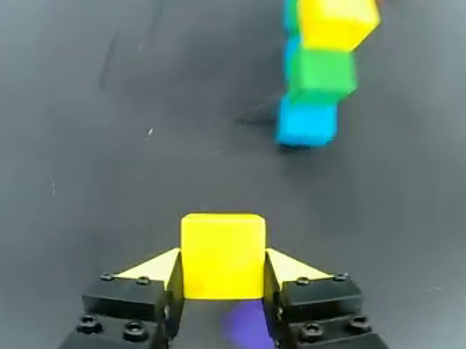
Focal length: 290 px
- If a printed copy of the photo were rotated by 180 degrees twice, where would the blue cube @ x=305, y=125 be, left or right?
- Right.
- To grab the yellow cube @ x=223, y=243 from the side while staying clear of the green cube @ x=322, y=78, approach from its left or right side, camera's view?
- Left.
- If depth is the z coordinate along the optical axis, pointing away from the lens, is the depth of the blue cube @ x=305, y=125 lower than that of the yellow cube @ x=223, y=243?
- No.
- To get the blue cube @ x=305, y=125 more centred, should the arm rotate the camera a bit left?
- No.
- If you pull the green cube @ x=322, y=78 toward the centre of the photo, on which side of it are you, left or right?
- Left.
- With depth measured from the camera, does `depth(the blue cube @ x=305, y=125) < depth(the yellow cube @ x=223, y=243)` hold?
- No.
